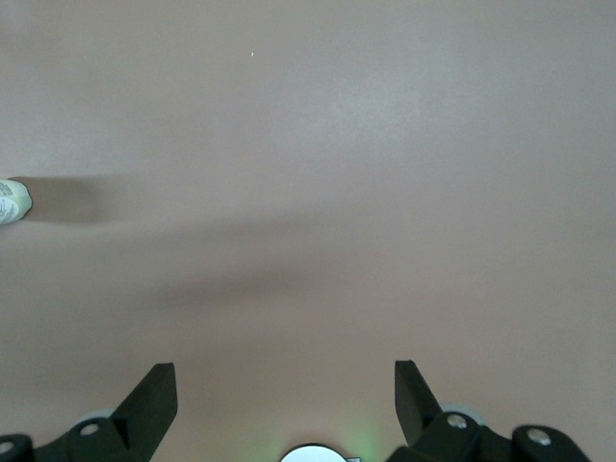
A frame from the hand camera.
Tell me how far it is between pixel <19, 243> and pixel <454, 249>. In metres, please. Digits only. 0.752
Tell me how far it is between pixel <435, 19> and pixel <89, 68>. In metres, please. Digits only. 0.542
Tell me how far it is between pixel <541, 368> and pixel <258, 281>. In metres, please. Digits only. 0.538
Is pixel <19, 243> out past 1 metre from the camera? No
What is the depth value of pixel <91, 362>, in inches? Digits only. 27.0
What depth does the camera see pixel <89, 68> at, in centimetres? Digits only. 58.2
